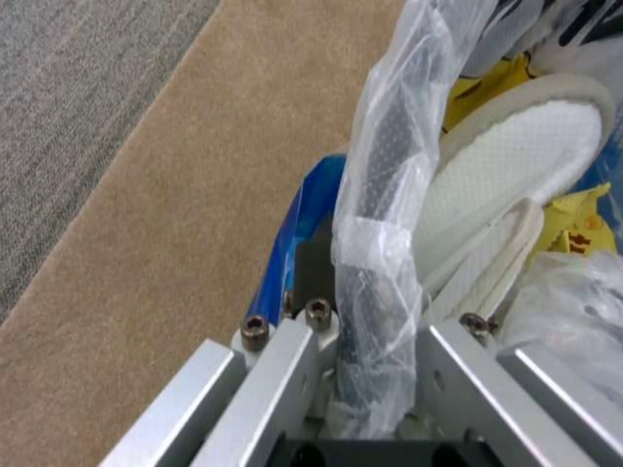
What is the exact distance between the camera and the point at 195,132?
0.477 metres

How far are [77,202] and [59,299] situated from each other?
10.0 cm

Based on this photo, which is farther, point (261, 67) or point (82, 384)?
point (261, 67)

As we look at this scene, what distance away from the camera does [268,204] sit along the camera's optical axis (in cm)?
46.9

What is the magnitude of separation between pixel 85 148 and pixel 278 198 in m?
0.272

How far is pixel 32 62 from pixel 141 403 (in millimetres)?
410

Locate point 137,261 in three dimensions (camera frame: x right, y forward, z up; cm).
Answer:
(-22.1, 40.3, -2.4)

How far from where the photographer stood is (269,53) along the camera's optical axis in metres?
0.558

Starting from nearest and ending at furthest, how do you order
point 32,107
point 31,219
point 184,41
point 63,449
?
point 63,449
point 31,219
point 32,107
point 184,41

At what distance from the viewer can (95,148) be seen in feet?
1.450

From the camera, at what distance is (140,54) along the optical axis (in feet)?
1.663

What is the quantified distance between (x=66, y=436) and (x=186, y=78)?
15.44 inches

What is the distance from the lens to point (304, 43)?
584 millimetres

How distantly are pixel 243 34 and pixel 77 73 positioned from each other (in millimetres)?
259

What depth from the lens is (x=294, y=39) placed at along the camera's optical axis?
58.1 centimetres

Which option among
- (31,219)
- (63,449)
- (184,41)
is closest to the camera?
(63,449)

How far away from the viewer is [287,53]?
567 millimetres

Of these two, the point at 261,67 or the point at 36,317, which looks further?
the point at 261,67

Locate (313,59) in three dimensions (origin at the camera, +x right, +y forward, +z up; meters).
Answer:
(0.004, 0.577, 0.241)

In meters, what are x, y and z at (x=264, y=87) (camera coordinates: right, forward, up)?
(-0.079, 0.532, 0.188)

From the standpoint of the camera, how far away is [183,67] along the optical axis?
509 mm

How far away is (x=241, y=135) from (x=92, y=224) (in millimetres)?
220

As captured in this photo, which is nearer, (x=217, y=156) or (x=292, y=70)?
(x=217, y=156)
